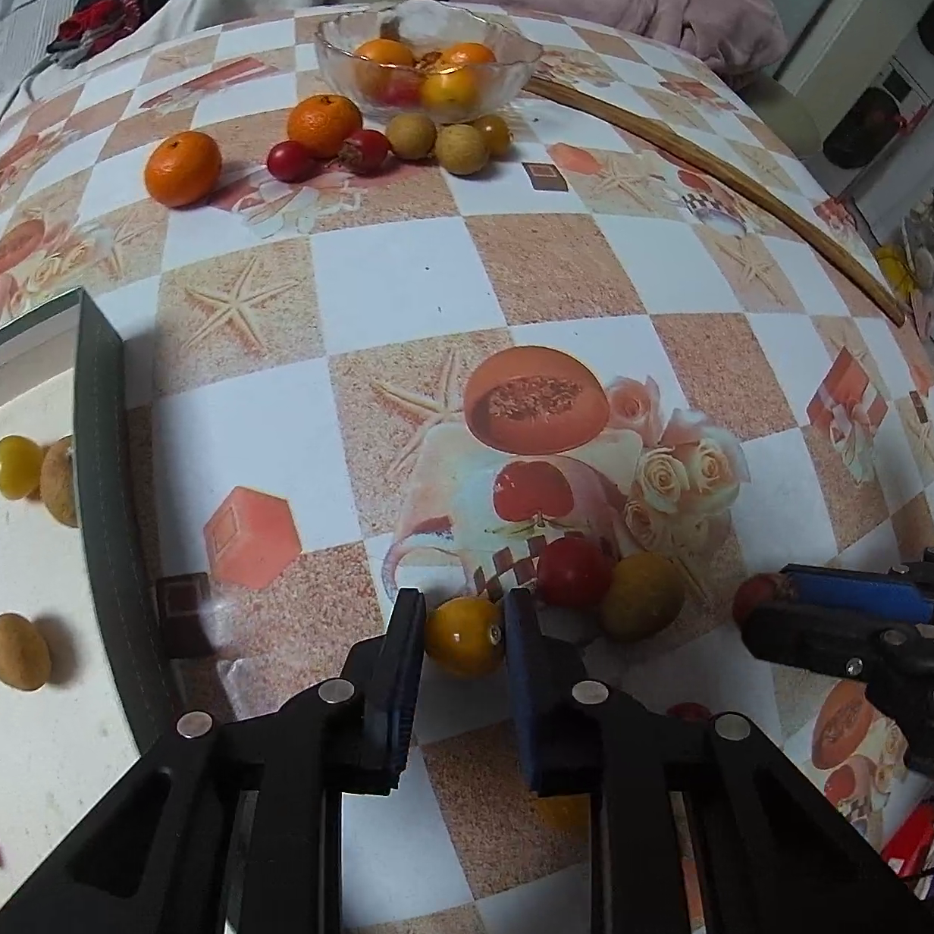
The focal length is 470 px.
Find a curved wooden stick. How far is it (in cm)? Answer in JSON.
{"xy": [733, 180], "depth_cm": 22.9}
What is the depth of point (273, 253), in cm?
16.0
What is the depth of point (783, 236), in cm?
23.3
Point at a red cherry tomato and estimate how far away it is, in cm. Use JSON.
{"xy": [572, 571], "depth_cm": 12.5}
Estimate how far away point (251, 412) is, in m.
0.14
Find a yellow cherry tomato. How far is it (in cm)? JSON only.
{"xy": [464, 634], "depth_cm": 10.9}
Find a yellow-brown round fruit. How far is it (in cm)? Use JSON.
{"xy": [642, 595], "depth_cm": 12.3}
